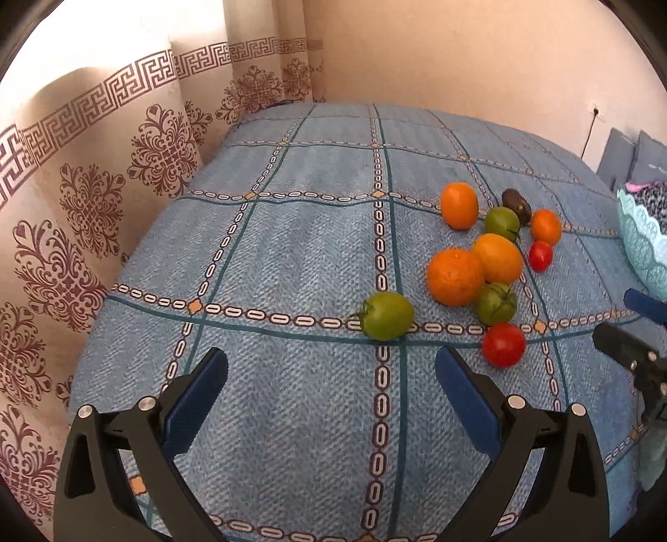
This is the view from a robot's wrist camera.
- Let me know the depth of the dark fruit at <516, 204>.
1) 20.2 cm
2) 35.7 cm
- 1
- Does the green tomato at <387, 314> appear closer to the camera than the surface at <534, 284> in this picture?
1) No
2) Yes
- 2
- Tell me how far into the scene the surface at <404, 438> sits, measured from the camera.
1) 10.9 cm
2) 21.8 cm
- 1
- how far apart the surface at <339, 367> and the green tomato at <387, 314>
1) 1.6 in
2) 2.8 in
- 1
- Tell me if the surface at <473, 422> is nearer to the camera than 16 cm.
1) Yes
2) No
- 1
